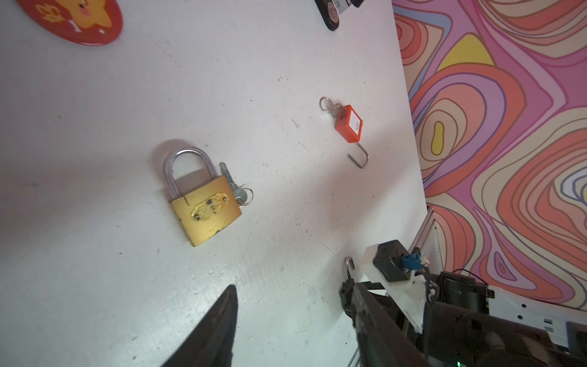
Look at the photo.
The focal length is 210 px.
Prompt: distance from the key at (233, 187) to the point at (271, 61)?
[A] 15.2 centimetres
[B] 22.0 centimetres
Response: A

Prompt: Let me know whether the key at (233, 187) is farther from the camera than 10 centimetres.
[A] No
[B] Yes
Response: B

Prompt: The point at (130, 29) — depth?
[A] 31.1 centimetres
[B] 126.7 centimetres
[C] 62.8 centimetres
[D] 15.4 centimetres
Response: D

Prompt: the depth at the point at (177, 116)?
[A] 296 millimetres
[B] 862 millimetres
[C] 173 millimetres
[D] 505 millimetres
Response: C

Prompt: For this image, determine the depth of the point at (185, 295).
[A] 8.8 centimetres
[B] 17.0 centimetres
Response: B

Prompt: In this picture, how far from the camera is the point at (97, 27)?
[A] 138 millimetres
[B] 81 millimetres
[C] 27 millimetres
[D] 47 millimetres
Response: A

